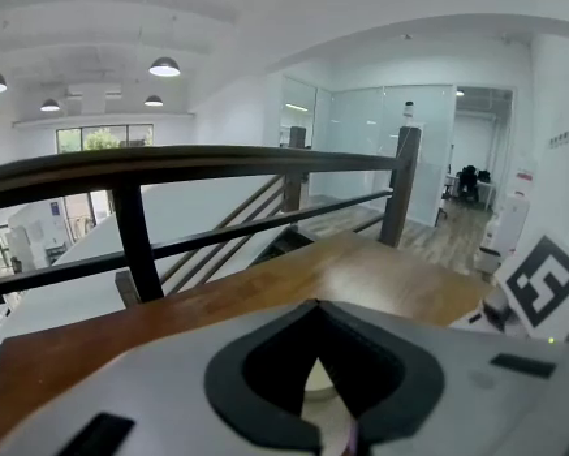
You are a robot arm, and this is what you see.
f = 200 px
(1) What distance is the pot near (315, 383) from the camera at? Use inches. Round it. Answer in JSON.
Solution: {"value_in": 9}
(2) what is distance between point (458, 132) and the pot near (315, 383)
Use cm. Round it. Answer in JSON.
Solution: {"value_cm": 596}
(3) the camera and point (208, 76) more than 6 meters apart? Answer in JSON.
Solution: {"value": false}
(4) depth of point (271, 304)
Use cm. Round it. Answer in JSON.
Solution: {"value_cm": 39}
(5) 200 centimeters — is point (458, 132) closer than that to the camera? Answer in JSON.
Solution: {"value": false}
